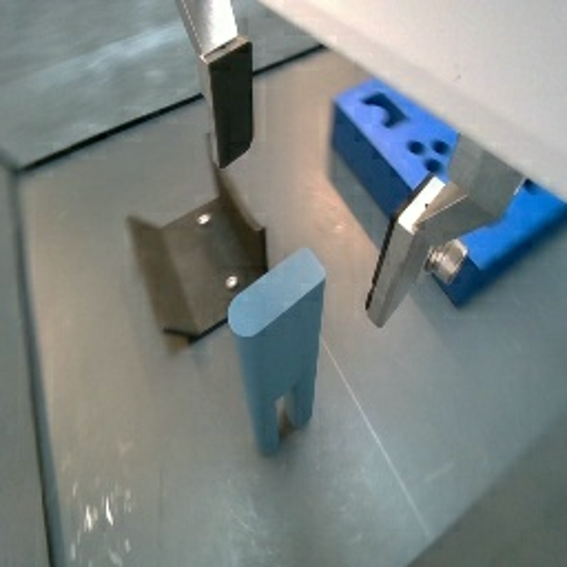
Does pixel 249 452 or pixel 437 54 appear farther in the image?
pixel 249 452

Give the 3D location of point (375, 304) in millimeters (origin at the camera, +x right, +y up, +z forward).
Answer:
(35, -5, 125)

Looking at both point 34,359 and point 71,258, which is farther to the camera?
point 71,258

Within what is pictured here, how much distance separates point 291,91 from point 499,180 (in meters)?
0.47

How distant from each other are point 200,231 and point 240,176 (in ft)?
0.28

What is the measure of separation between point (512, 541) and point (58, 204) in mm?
505

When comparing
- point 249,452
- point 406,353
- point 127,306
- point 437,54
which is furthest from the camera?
point 127,306

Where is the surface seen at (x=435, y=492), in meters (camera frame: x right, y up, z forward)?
(0.123, -0.121, 0.267)

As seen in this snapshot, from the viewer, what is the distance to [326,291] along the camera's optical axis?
354mm

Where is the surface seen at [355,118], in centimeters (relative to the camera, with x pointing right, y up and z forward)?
(9.0, 14.4, 39.8)

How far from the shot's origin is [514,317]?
0.33m

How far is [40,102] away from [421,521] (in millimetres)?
554

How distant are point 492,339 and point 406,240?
28.3cm

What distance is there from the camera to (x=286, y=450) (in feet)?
0.94

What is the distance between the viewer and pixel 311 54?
1.830ft

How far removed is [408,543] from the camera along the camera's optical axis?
25.3cm

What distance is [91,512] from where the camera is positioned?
0.879 feet

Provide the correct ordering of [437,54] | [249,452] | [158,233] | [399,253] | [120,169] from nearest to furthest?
[437,54] → [399,253] → [249,452] → [158,233] → [120,169]

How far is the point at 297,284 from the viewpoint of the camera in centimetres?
17.5

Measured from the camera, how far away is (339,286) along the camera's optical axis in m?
0.36

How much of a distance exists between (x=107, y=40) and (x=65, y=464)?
1.331 feet

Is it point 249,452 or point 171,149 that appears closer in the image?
point 249,452

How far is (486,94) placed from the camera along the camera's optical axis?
6.2cm
